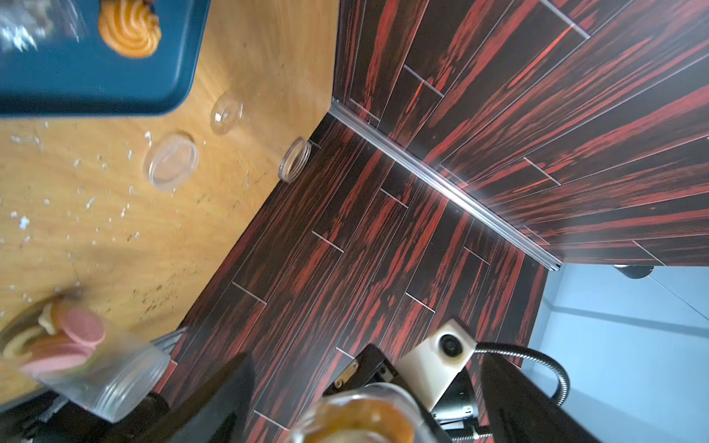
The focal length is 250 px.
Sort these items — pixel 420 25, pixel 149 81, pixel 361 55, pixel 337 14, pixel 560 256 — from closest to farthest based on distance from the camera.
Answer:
pixel 149 81
pixel 420 25
pixel 337 14
pixel 361 55
pixel 560 256

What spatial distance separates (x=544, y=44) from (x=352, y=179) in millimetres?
534

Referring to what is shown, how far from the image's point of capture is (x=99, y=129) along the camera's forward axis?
21.3 cm

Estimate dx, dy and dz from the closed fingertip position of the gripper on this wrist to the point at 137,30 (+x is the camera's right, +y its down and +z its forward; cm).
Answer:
(-16.9, -18.7, 9.1)

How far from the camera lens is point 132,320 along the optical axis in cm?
41.7

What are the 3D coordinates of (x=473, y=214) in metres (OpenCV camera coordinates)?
(0.381, -0.032, 0.860)

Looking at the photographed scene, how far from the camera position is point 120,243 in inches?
11.95

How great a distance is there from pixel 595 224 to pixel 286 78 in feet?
2.578

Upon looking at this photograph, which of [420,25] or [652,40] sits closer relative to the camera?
[652,40]

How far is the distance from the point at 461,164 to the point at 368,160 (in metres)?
0.287

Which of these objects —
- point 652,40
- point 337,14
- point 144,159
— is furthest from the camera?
point 337,14

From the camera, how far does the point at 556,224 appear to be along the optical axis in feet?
2.331

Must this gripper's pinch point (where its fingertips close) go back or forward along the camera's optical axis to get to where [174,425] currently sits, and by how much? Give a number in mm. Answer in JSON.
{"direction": "back", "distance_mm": 35}

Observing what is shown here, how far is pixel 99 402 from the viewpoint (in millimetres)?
243

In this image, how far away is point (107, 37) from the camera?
0.177 m

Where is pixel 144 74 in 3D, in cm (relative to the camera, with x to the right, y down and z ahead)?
(-19.5, -12.5, 22.1)

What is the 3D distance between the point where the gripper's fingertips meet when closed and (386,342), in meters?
0.704

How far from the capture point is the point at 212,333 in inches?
25.74

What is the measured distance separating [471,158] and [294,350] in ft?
2.266

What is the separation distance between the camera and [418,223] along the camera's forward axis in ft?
2.681

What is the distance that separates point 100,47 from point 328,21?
39.6 centimetres

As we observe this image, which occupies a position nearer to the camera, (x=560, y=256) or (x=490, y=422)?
(x=490, y=422)

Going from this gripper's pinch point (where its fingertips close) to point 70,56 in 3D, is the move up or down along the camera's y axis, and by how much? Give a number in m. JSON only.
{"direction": "up", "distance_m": 0.158}

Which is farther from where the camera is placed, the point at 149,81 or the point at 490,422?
the point at 149,81

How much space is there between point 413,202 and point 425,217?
0.209 ft

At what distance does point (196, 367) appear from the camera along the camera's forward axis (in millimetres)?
635

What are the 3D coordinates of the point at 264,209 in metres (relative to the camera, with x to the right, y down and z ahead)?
(-0.289, -0.040, 0.728)
